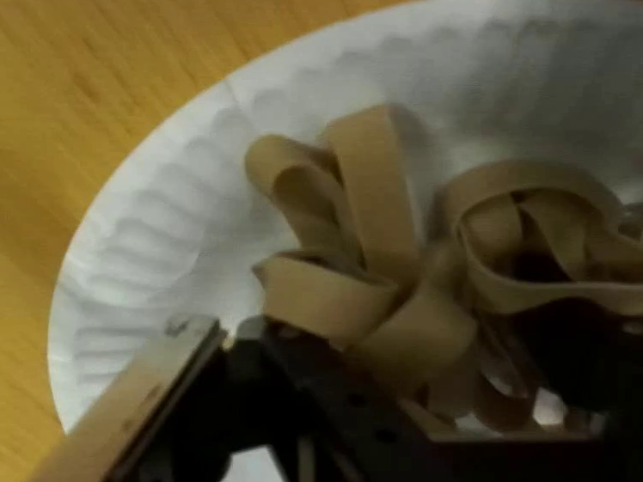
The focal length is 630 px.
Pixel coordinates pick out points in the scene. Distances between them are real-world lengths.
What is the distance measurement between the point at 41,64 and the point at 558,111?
0.115 m

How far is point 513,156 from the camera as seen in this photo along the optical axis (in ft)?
0.494

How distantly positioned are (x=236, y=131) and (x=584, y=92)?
7.7cm

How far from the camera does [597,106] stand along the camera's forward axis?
141 mm

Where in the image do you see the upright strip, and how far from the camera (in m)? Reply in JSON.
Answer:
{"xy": [375, 196], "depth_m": 0.142}

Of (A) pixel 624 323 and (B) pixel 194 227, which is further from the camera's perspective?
(B) pixel 194 227

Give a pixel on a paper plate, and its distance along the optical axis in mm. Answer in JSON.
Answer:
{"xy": [143, 264], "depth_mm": 159}

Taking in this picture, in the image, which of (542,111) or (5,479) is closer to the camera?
(542,111)

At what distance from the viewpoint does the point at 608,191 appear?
0.483ft

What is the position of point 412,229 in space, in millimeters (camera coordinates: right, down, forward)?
(20, -3, 142)

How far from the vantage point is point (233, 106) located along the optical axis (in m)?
0.138

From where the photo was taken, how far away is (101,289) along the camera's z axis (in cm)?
16.2

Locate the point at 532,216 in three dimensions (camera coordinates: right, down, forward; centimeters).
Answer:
(4.9, -0.6, 14.7)

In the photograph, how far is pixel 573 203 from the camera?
0.483 ft

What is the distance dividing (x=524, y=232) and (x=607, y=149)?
1.07 inches

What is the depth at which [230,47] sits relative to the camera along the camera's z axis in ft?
0.444

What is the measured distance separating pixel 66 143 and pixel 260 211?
48 mm

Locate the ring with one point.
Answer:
(582, 289)

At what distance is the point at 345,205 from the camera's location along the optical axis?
146 mm
